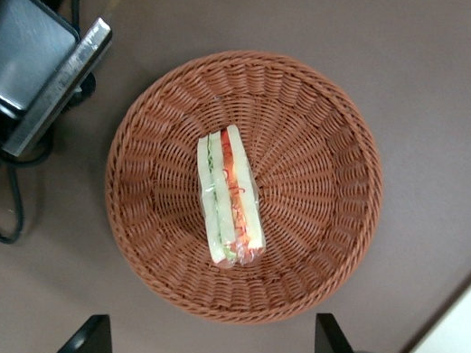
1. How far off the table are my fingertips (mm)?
~273 mm
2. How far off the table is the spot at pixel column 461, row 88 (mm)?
~0 mm
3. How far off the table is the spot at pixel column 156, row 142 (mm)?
~18 mm
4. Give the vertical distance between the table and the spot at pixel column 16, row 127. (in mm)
~79 mm
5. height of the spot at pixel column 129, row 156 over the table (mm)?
~45 mm
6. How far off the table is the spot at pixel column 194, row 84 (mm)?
~42 mm
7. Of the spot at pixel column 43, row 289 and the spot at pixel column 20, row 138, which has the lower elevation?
the spot at pixel column 43, row 289
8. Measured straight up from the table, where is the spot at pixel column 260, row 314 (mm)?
~58 mm
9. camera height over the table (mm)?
~425 mm
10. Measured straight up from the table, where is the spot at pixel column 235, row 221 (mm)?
~113 mm
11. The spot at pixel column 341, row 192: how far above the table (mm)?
~17 mm
